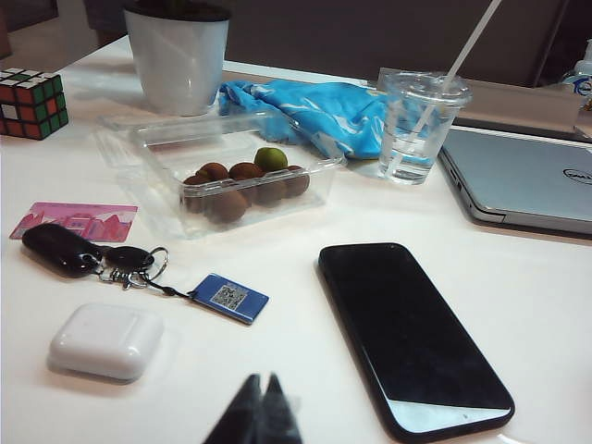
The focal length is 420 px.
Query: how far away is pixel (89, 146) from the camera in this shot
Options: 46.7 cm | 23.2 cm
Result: 46.7 cm
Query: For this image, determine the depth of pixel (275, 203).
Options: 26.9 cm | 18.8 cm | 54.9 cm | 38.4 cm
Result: 38.4 cm
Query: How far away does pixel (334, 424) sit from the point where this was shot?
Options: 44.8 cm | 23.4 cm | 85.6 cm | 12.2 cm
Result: 23.4 cm
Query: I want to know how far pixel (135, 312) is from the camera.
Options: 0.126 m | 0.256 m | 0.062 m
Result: 0.256 m
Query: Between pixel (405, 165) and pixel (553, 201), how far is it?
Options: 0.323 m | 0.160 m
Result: 0.160 m
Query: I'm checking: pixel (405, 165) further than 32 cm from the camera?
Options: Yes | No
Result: Yes
